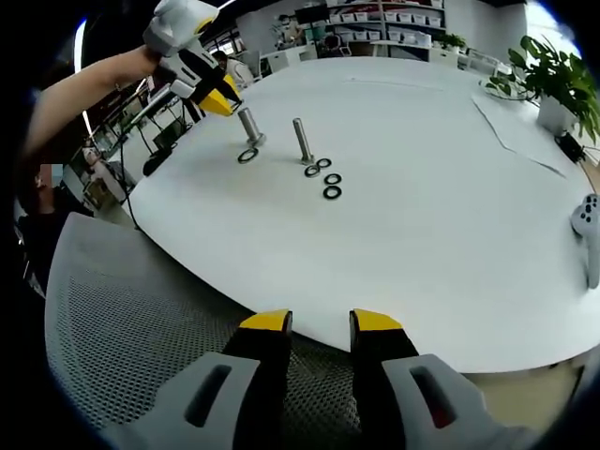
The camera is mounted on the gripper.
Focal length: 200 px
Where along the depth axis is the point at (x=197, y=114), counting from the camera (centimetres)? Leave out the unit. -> 72.2
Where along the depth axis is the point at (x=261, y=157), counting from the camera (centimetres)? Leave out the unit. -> 27.8
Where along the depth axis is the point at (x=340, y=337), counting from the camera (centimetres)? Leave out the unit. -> 12.3
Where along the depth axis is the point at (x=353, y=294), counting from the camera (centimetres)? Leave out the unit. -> 14.0
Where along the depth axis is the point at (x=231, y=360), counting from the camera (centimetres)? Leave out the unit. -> 5.9
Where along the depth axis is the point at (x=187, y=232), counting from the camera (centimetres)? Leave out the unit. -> 22.1
